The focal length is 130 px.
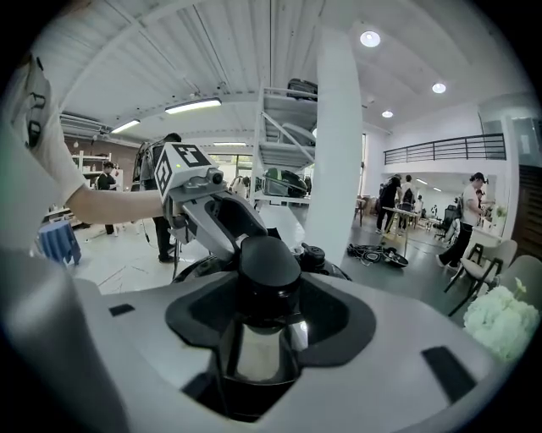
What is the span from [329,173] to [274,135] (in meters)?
1.361

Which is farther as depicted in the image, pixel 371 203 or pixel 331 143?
pixel 371 203

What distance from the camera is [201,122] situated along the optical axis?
3123mm

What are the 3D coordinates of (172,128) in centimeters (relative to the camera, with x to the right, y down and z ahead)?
(-332.3, -281.8, 329.8)

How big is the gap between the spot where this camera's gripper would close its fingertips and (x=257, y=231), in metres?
0.084

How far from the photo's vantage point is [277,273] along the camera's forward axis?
9.7cm

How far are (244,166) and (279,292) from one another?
5671mm

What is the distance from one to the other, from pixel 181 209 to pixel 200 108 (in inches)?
146.08

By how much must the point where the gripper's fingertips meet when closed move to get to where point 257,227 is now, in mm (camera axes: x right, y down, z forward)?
(-12, -29, 81)

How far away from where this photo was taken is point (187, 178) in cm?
16.0

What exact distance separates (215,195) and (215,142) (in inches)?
207.16

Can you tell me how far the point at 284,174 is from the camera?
1028mm

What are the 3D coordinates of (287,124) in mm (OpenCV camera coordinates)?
(153, -741, 970)

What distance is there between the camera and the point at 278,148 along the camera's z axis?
1.012m

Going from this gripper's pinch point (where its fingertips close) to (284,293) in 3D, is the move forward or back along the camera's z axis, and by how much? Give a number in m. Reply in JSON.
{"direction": "back", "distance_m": 0.019}

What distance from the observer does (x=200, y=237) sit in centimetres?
13.8

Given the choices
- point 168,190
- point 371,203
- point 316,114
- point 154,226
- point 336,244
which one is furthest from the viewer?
point 371,203

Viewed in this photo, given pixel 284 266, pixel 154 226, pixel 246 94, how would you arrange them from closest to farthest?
pixel 284 266 → pixel 246 94 → pixel 154 226

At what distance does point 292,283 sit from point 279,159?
1.530 meters

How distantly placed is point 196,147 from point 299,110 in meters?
1.225

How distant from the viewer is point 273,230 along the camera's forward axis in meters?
1.397

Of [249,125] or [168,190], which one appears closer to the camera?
[168,190]

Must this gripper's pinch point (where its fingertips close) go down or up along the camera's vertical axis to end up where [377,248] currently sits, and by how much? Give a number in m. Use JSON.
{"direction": "down", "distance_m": 0.495}

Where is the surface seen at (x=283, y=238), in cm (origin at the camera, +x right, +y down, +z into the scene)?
(13.5, 26.6, 124.6)

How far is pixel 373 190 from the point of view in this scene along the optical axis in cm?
512.1

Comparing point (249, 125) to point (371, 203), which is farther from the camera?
point (371, 203)

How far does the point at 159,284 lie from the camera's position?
107.7cm
